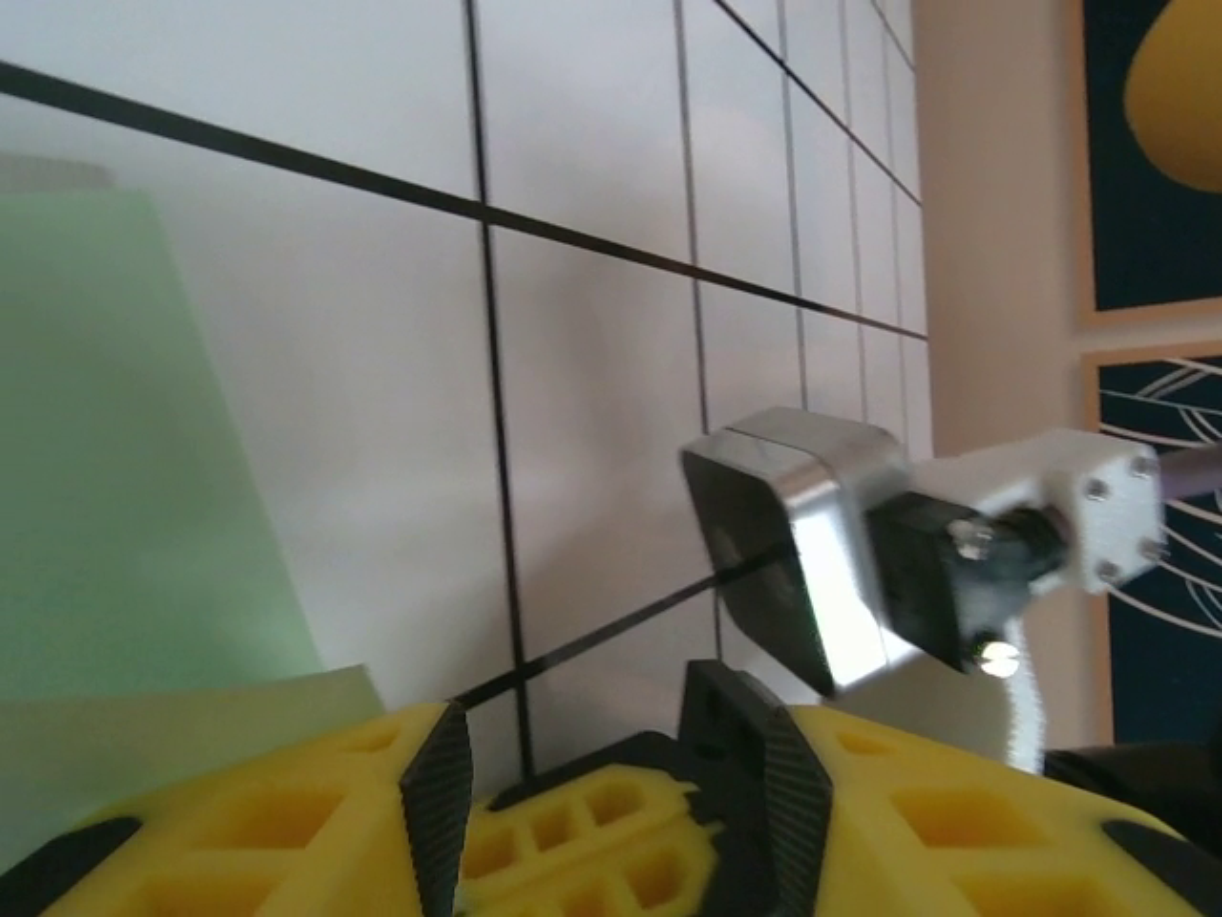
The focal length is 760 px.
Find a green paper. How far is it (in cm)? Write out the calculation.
Pixel: (142, 564)
Edges: (137, 193), (160, 691)
Size in pixels = sqrt((160 - 137)^2 + (691 - 193)^2) = 499 px
Actual size ≈ 6.8 cm
Depth = focal length * actual size / size in pixels = 760 * 6.8 / 499 = 10.4 cm
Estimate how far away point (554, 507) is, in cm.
17.8
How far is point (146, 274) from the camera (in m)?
0.103
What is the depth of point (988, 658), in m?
0.113
